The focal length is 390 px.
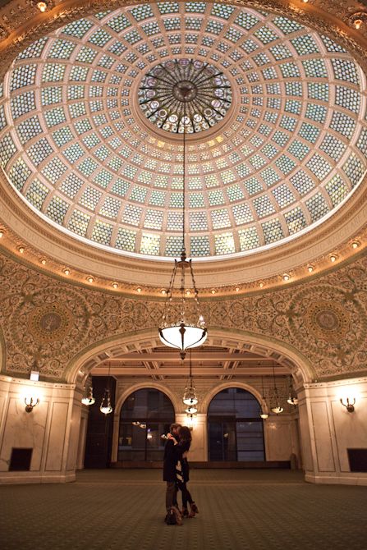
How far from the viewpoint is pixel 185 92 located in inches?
449

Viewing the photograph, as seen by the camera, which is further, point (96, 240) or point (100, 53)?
point (96, 240)

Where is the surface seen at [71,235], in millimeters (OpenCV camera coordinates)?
(-3701, -1310, 12875)

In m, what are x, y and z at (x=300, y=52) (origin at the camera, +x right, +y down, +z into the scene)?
(2.90, -5.51, 9.68)

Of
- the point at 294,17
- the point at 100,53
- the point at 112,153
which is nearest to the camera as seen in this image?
the point at 294,17

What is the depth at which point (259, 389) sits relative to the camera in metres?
21.6

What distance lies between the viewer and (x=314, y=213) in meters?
12.7

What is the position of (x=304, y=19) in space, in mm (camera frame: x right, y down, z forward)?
(1317, -2791, 4270)

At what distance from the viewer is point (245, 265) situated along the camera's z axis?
44.5ft

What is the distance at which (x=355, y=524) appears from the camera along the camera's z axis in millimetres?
5062

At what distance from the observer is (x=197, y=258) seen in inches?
570

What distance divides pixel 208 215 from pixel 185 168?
1.90 metres

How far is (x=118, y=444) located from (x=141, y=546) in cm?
1848

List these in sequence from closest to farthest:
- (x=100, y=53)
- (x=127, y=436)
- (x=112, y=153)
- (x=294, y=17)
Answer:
(x=294, y=17) < (x=100, y=53) < (x=112, y=153) < (x=127, y=436)

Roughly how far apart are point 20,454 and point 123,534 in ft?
26.0

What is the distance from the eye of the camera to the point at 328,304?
474 inches

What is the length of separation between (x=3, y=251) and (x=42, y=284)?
1607 millimetres

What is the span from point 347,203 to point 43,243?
9.03 metres

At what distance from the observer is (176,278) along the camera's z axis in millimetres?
13891

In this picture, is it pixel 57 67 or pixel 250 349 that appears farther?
pixel 250 349

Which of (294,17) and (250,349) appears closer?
(294,17)

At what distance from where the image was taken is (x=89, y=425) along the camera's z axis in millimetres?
20438

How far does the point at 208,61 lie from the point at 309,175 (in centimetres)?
460
